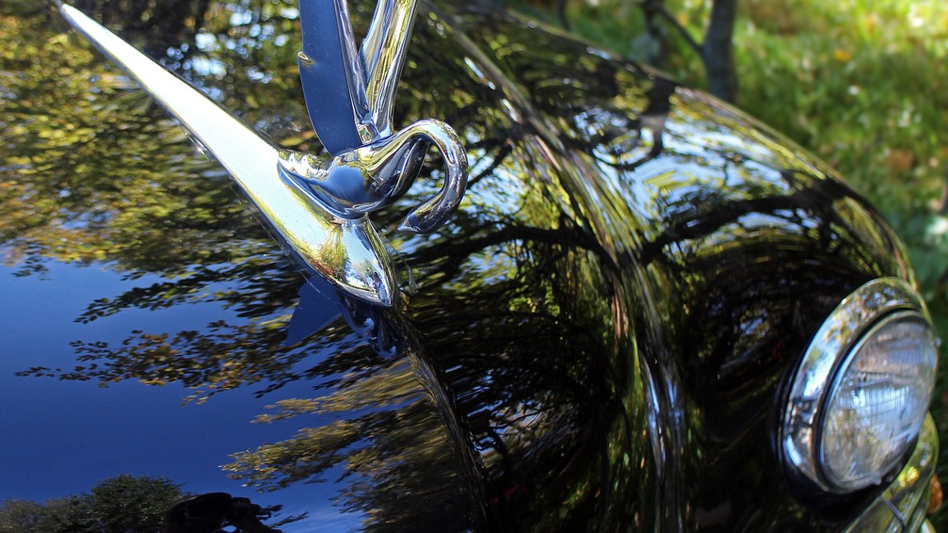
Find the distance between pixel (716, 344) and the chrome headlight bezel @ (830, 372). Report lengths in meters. Best guess: 0.09 metres.
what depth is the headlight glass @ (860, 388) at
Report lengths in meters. Roughly 1.25 metres from the viewpoint.
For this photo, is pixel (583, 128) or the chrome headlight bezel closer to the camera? It looks like the chrome headlight bezel is nearer.
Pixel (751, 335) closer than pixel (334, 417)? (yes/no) no
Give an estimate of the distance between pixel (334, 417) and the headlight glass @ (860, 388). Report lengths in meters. 0.43 metres
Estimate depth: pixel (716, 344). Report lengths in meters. Looks like 1.29 metres.
